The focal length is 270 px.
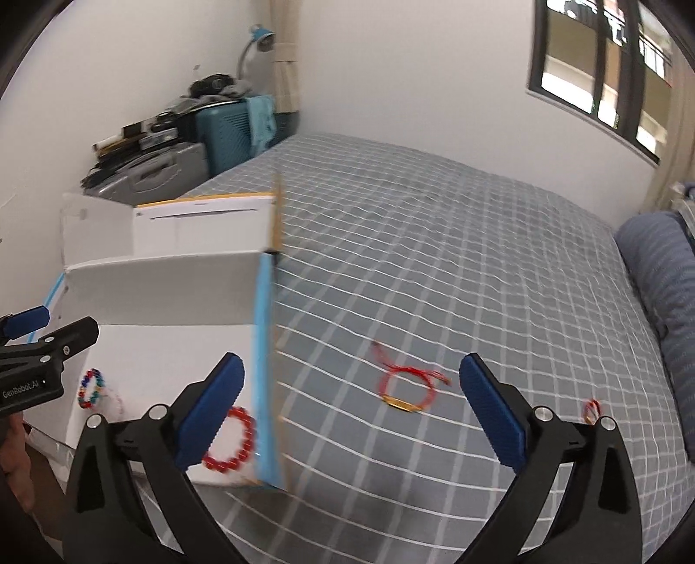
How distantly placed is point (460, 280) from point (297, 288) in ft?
0.98

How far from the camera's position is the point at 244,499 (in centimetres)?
17.9

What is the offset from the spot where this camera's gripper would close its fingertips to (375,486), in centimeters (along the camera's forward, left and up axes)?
(7.6, -2.0, -16.3)

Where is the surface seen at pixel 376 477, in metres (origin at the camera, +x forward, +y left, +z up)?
(0.213, -0.021, -0.193)

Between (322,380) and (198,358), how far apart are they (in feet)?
0.54

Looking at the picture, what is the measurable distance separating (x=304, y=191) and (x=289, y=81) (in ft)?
2.10

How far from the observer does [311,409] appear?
10.47 inches

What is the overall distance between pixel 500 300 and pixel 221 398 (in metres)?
0.48

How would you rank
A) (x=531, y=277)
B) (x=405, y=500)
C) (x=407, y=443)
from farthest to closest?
(x=531, y=277) > (x=407, y=443) > (x=405, y=500)

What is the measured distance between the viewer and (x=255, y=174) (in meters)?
0.81

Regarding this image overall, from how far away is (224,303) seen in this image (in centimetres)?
31.2

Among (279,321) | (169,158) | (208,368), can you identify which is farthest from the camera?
(169,158)

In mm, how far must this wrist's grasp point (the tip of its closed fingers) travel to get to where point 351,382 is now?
186

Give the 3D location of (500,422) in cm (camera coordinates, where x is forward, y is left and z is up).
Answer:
(7.1, -4.9, -4.7)

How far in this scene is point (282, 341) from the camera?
0.33 metres

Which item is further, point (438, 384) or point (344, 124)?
point (344, 124)

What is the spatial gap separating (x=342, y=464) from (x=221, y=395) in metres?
0.20

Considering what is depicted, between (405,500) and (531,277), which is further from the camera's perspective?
(531,277)

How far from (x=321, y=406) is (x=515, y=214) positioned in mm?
791

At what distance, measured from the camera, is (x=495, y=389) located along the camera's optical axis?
0.265 feet

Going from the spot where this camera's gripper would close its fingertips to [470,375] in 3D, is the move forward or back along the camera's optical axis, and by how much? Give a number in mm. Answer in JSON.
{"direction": "back", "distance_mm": 29}

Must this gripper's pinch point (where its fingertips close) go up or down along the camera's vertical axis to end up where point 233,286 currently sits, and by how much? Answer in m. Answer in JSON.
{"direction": "up", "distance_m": 0.032}

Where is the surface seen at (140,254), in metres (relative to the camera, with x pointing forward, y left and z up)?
(0.428, 0.451, 0.059)

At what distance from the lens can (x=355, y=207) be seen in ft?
2.20

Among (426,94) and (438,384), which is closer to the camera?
(438,384)

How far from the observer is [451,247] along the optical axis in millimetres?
570

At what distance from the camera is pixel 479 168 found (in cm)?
92.7
